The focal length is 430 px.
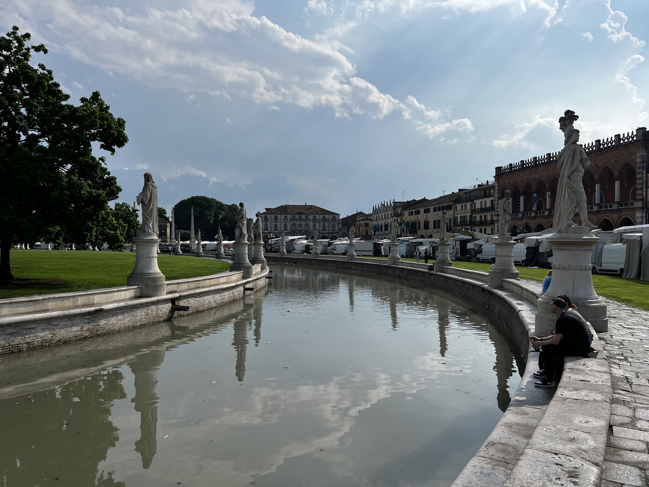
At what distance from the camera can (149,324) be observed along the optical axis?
12.8 metres

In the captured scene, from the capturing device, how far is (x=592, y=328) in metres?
7.66

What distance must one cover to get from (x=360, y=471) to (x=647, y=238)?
20900mm

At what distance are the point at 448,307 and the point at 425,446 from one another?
1227 centimetres

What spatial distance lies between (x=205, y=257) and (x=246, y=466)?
42.3 meters

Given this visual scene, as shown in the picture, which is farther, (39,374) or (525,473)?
(39,374)

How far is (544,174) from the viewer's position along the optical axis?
49781mm

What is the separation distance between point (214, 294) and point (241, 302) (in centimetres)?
226

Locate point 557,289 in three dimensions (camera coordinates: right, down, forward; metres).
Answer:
(4.15, 0.83, 7.63)

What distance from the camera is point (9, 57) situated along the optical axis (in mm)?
13234

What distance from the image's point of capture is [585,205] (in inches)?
297

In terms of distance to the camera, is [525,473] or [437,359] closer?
[525,473]

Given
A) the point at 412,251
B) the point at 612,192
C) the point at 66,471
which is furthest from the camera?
the point at 412,251

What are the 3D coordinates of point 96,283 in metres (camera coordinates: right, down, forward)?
(-7.82, 1.39, 14.76)

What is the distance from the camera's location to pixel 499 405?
21.9 feet

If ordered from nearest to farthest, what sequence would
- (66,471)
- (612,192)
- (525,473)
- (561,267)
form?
(525,473), (66,471), (561,267), (612,192)

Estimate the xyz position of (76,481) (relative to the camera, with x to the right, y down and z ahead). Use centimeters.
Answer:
(-265, 254, 459)

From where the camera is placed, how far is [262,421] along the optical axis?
6023mm

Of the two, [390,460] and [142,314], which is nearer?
[390,460]

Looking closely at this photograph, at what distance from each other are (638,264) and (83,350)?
23.3m

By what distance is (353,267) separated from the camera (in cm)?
3856

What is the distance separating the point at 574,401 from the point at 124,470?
480 cm

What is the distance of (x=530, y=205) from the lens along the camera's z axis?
52.3m
